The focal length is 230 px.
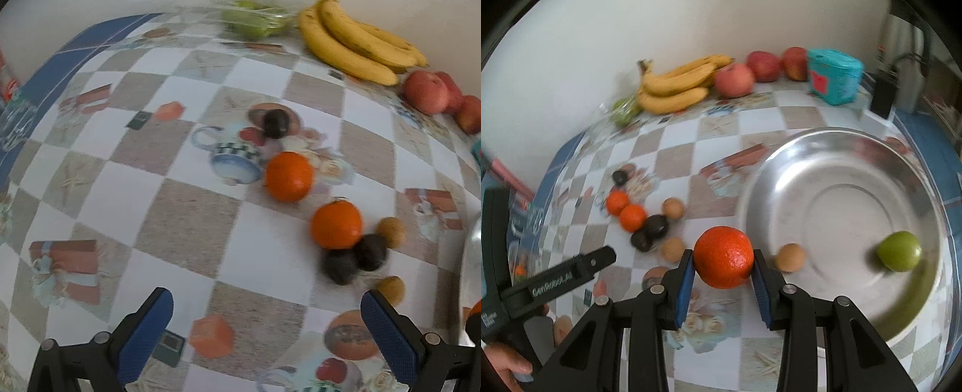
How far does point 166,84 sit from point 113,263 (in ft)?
0.637

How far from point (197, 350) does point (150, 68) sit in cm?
30.2

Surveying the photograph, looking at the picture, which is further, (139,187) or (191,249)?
(139,187)

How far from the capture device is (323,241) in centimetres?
14.1

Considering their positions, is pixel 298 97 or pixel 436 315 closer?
pixel 436 315

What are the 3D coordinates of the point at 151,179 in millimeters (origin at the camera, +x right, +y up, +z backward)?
(-74, 15, -178)

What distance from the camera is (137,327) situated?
70 millimetres

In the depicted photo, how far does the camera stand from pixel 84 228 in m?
0.157

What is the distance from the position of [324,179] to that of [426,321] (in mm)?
166

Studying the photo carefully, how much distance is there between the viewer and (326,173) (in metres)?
0.186

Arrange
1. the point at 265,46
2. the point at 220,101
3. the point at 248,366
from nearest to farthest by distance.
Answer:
1. the point at 248,366
2. the point at 220,101
3. the point at 265,46

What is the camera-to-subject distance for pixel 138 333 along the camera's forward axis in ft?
0.224

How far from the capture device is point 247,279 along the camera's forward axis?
0.147 m

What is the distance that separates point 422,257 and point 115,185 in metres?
0.283

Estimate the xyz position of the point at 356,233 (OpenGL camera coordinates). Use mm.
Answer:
(77, -24, -135)

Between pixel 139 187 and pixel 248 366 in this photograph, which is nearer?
pixel 248 366

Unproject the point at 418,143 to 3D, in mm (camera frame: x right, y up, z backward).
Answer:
(217, 74, -213)

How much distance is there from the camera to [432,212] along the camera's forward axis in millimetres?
174

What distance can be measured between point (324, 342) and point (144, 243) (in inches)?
5.85

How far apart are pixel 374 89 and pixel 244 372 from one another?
35.3cm

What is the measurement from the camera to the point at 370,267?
13.8 centimetres

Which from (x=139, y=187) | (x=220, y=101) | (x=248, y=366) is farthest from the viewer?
(x=220, y=101)

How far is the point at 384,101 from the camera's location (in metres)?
0.240
